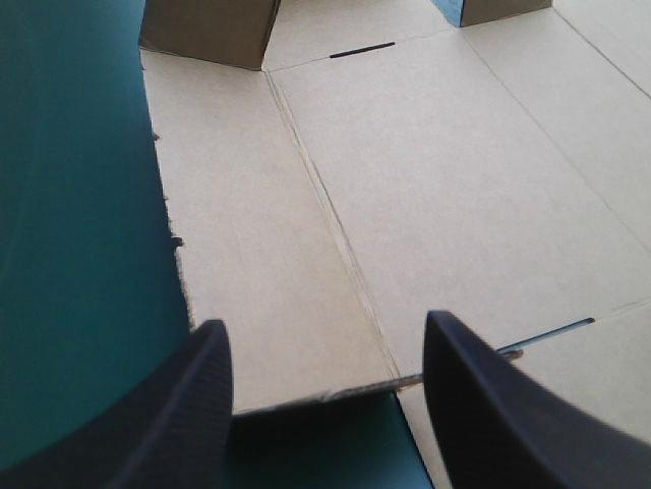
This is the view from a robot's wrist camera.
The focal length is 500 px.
The spot at 633,355 appears at a camera distance of 11 inches.
By my estimate, the spot at 295,275 is 12 inches from the camera.
The spot at 208,419 is at a depth of 4 inches.
Seen from the camera, of the spot at 174,302 and the spot at 319,136 the further one is the spot at 319,136.
The camera is separated from the spot at 356,285 by 12 inches.
distance from the spot at 633,355 to the spot at 309,411 is roughly 7 inches
